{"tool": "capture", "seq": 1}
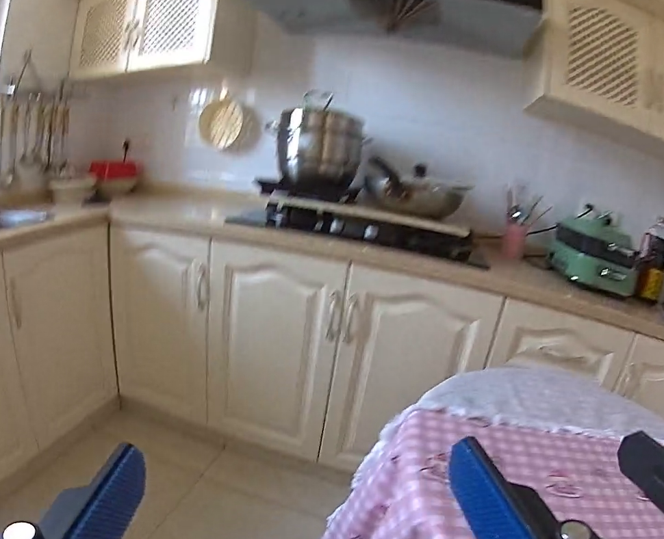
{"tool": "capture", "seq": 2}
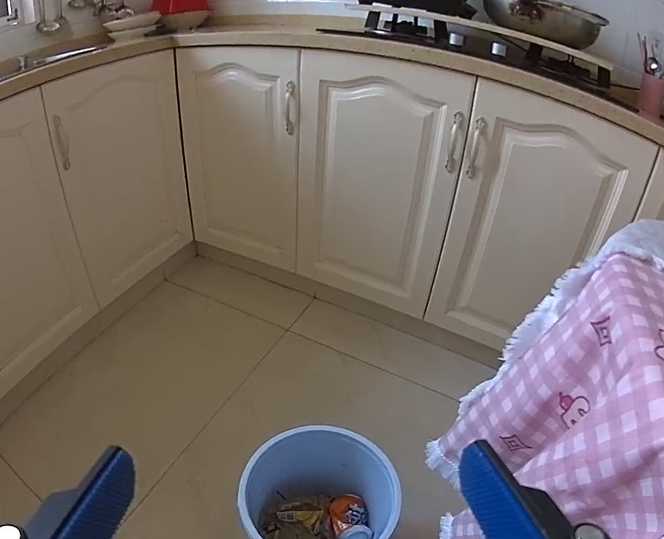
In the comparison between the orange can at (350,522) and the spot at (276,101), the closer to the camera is the orange can at (350,522).
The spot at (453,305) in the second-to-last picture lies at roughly 3 ft from the camera.
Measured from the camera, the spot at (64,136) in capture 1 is 5 ft away.
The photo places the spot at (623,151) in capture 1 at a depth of 4 ft.
